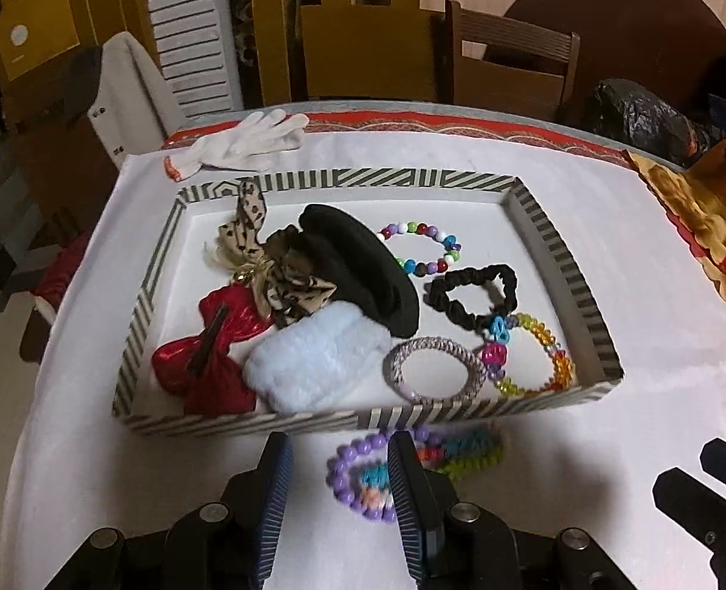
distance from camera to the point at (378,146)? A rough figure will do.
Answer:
43 centimeters.
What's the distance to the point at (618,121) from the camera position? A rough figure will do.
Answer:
67 centimeters.
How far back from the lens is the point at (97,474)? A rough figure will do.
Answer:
18 centimeters.
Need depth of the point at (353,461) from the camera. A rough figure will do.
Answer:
20 centimeters.
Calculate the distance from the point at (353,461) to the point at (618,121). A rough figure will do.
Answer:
94 centimeters.
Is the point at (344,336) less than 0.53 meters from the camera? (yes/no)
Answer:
Yes.
